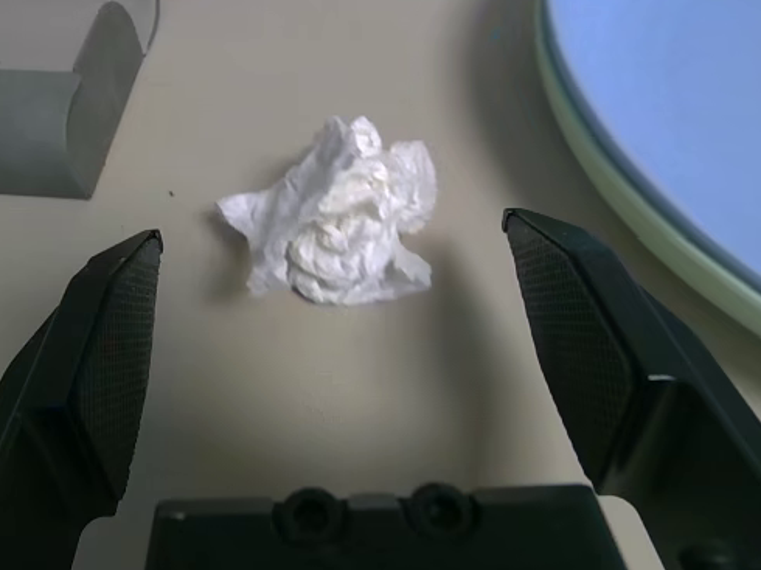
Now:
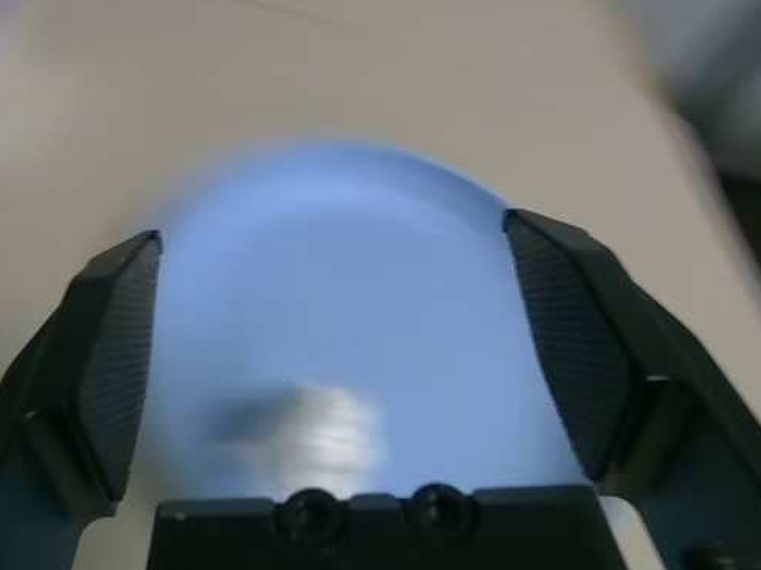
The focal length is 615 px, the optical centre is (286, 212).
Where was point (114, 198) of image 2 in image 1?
out of view
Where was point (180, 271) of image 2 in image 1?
[606, 35]
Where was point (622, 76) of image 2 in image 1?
out of view
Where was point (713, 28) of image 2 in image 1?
out of view
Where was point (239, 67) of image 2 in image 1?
out of view
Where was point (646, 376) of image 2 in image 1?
on the gripper
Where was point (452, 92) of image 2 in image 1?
out of view
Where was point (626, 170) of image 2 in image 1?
out of view
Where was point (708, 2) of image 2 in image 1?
out of view
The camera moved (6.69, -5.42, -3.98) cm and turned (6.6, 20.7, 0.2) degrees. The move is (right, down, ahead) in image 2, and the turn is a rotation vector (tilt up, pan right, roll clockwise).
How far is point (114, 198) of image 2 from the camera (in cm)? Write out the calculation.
Match in image 1: out of view, so can't triangulate
Estimated depth ≈ 28.5 cm
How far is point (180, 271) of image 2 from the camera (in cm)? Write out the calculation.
Match in image 1: (606, 35)
Lens distortion: small
Without the rotation = (606, 35) rotated by (-6.6, -20.7, -0.2) degrees = (354, 124)
Disparity in x = 354 - 180 = 174 px
Pixels from centre = 354 - 286 = 68 px
Depth = (focal length * move right - pixels from centre * move ahead) / disparity = (615 * 6.69 - 68 * (-3.98)) / 174 = (4114.35 - (-270.64)) / 174 = 4384.99 / 174 = 25.2 cm
